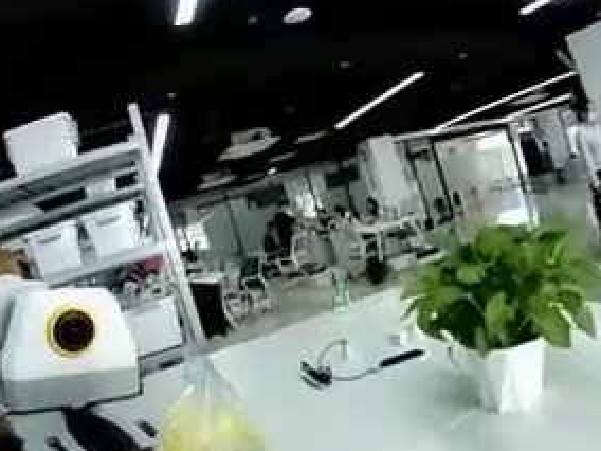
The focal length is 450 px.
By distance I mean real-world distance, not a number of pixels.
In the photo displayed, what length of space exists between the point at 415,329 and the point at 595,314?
54.2 centimetres

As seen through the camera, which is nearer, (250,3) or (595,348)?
(595,348)

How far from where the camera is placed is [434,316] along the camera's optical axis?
0.75 m

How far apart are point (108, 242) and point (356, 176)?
405.7 centimetres

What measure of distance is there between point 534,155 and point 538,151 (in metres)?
0.08

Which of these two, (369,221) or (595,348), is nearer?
(595,348)

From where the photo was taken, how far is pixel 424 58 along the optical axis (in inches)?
178.73

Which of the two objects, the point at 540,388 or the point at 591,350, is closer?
the point at 540,388

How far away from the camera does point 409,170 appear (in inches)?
221.05

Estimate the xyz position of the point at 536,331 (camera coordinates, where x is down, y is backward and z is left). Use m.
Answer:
(0.153, -0.643, -0.392)

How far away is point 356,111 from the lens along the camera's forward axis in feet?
18.77

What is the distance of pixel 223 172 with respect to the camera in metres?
5.58

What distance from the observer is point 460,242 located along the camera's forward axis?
73.5 cm

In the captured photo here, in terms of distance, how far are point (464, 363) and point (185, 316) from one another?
142.3cm

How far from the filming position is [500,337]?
655 millimetres

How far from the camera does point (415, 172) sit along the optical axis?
5.59 metres

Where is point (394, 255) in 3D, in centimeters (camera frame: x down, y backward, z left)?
(35.0, -559.5, -120.1)
